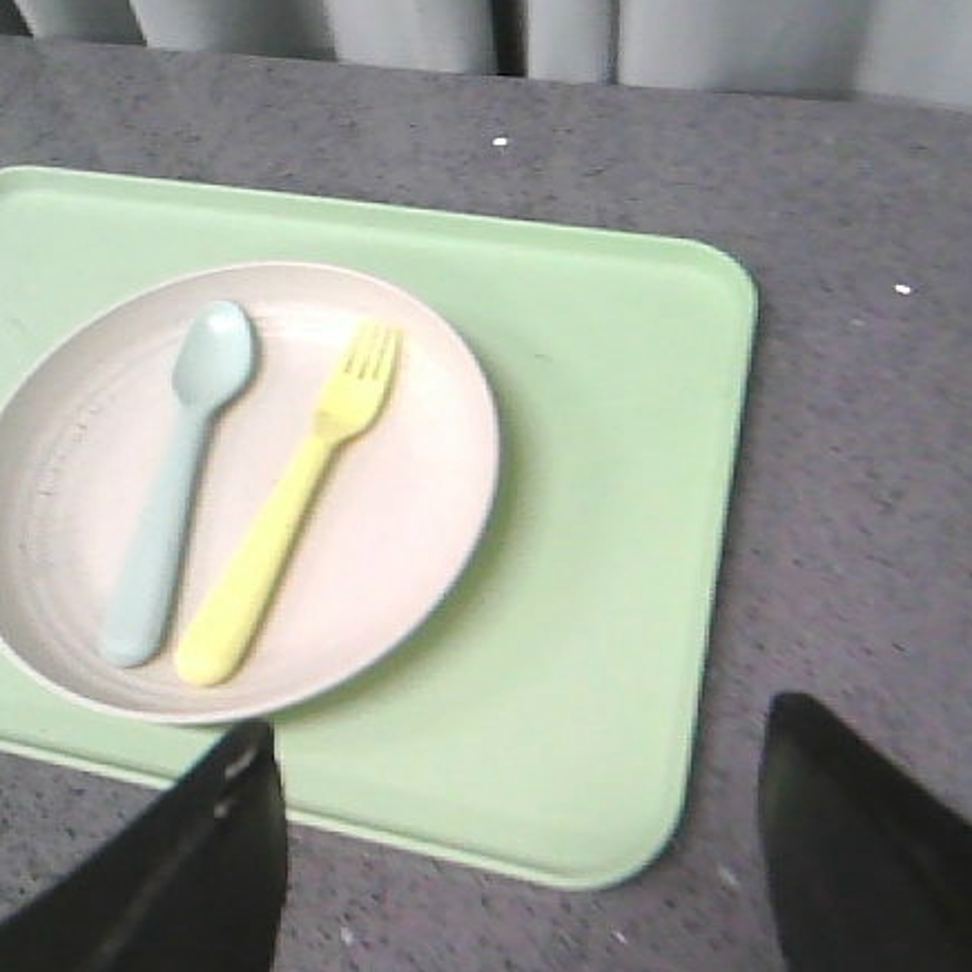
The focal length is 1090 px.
1. With sorted(objs, key=lambda o: -o.x), would the pale blue spoon at (179, 482) appear after or before a detection at the image's centre column? Return JSON.
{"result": "after"}
2. Would the pale blue spoon at (179, 482) survive a crop that discards everything to the right of the gripper? Return JSON.
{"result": "yes"}
